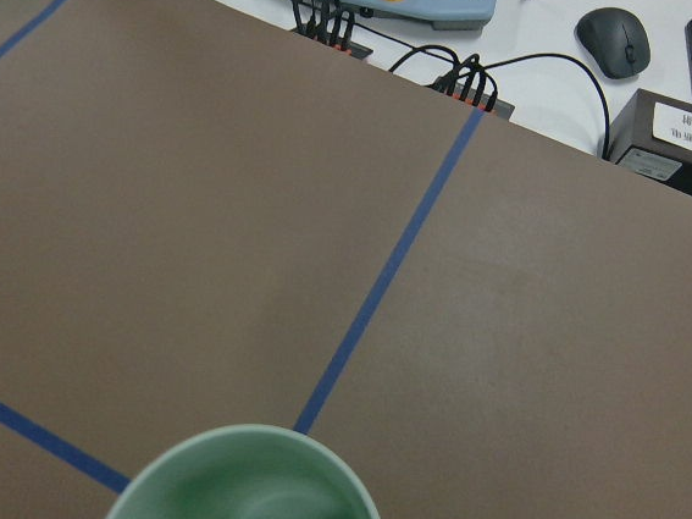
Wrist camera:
[request] Quick one: how much further out is the point at (289, 177) than the point at (497, 395) (cm)? Answer in a sentence.
[reply] The depth of the point at (289, 177) minus the depth of the point at (497, 395) comes out to 6.6 cm.
[request] Judging from the image, how far is the point at (154, 493) from the point at (289, 177) (cm)? Answer in a sentence.
[reply] The estimated distance from the point at (289, 177) to the point at (154, 493) is 30.2 cm.
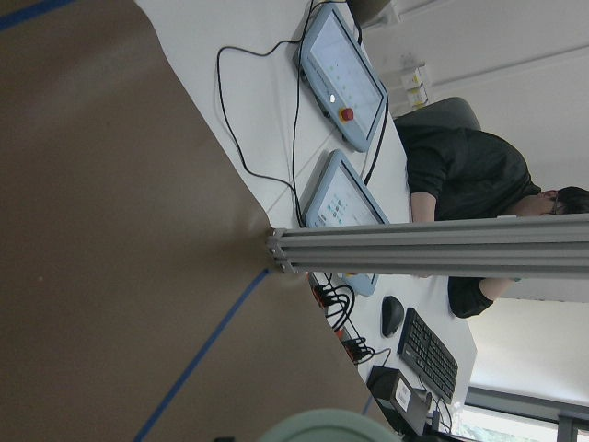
[request] Quick one: how much further out is the point at (388, 343) than the point at (151, 323) (cm)? Answer in a sentence.
[reply] The depth of the point at (388, 343) minus the depth of the point at (151, 323) comes out to 64.4 cm.
[request] Judging from the image, how far is the point at (364, 186) from the point at (151, 323) (cm)? Answer in a sentence.
[reply] The estimated distance from the point at (151, 323) to the point at (364, 186) is 64.0 cm.
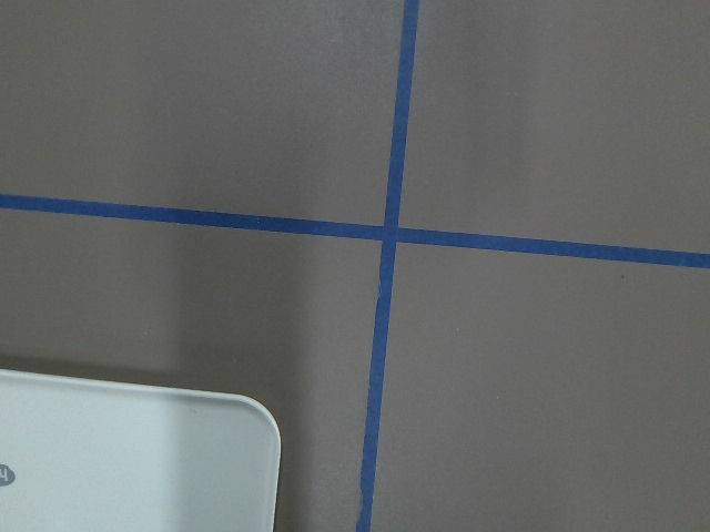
[request] Judging from the image, how far is the point at (43, 166) from the point at (257, 221) (cm)? Answer in a sentence.
[reply] The estimated distance from the point at (257, 221) to the point at (43, 166) is 15.5 cm.
